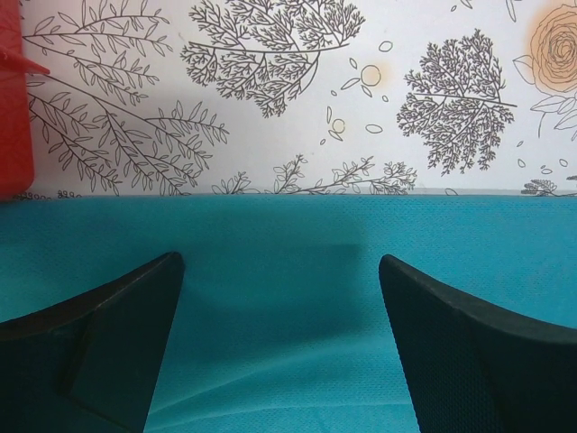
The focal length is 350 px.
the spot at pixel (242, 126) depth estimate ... 147 mm
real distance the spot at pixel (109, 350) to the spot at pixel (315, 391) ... 105 mm
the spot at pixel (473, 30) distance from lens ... 157 mm
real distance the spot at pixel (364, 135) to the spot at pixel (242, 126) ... 54 mm
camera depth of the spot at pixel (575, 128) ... 175 mm
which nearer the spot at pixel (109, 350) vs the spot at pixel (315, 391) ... the spot at pixel (109, 350)
